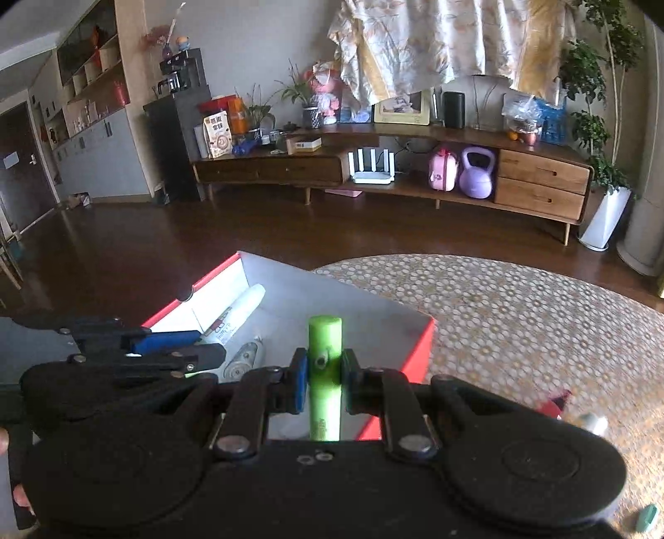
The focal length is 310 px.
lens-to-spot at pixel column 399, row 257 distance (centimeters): 54
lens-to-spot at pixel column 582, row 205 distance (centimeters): 110
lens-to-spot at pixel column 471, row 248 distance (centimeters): 137
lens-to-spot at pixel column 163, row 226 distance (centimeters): 201
